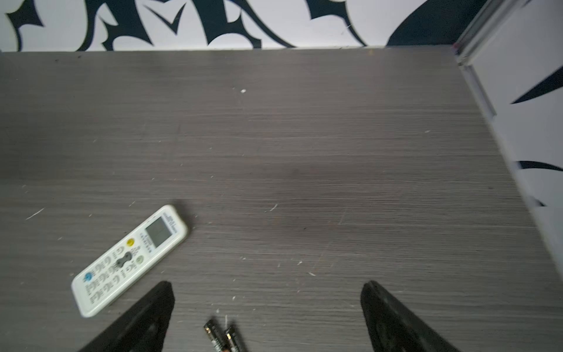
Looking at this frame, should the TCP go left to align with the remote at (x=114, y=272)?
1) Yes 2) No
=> 1)
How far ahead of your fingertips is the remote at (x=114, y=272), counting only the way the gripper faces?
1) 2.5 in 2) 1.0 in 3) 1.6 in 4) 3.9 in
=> 4)
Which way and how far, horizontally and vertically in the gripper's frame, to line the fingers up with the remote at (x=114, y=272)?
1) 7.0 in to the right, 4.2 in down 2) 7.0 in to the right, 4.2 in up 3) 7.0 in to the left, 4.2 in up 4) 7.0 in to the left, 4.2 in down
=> 4)
